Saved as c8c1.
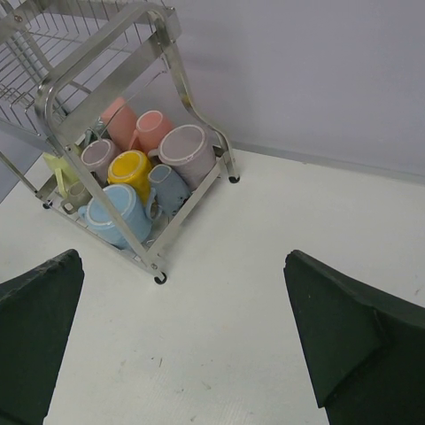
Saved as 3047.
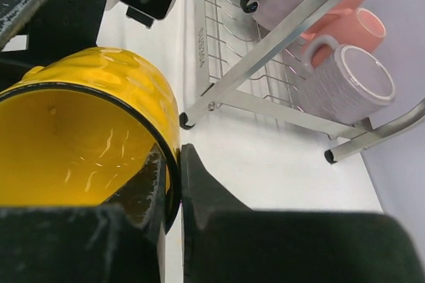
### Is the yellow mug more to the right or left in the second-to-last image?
Left

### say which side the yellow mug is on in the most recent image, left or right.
Left

